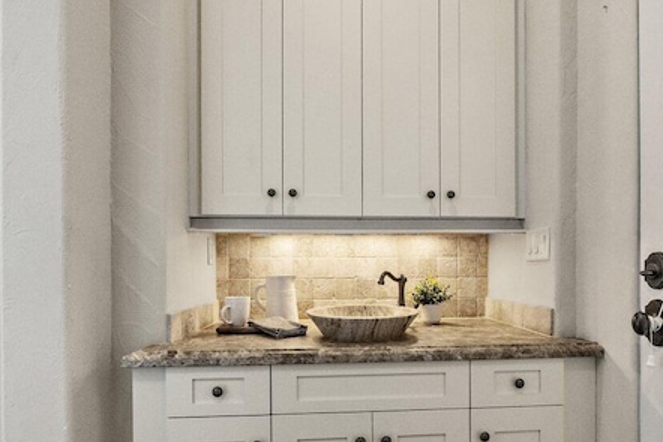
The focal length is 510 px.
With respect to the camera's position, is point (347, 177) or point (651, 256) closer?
point (651, 256)

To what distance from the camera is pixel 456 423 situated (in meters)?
1.59

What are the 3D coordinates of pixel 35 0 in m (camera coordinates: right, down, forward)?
(-0.85, -0.63, 1.56)

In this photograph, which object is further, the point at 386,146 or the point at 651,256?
the point at 386,146

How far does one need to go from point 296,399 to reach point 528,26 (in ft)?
5.40

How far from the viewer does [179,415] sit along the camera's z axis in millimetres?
1561

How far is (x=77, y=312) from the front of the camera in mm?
1547

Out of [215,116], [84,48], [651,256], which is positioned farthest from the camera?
[215,116]

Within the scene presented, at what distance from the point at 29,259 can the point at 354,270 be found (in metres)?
1.28

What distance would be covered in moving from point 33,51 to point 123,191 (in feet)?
1.53

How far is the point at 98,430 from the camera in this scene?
164 cm

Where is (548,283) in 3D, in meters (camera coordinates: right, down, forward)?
(0.80, 0.23, 1.81)

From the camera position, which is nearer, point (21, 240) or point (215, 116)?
point (21, 240)

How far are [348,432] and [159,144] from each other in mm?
1134

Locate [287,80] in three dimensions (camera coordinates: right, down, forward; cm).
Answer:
(-16, -53, 197)

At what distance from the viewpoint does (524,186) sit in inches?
78.6

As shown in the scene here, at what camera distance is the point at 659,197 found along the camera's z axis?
4.63 ft

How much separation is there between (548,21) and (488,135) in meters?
0.45

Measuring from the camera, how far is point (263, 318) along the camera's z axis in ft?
6.98

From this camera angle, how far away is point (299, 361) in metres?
1.58

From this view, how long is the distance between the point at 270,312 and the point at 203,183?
58cm

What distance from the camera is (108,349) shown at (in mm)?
1711

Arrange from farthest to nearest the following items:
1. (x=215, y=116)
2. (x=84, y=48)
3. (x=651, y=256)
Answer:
(x=215, y=116) → (x=84, y=48) → (x=651, y=256)
